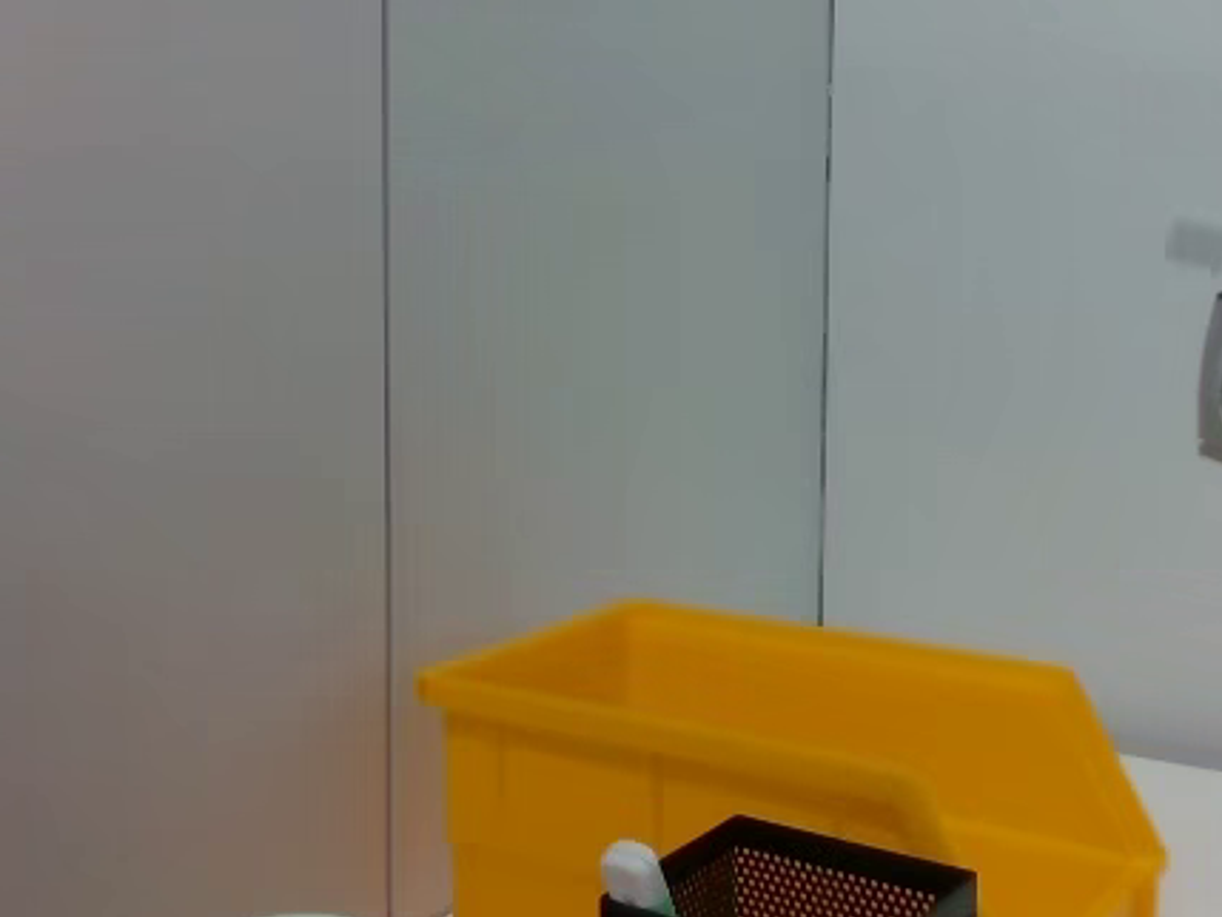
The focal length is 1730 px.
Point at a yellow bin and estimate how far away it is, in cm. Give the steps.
Location: (650, 724)
Edges: (448, 814), (1143, 814)
Apparent span = 1143 - 448 = 695 px
Real span ≈ 23.5 cm
Distance = focal length · real span / apparent span = 1730 · 23.5 / 695 = 58.5 cm
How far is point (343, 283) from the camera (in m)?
0.608
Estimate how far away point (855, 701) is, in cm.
63.9
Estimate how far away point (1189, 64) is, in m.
0.880
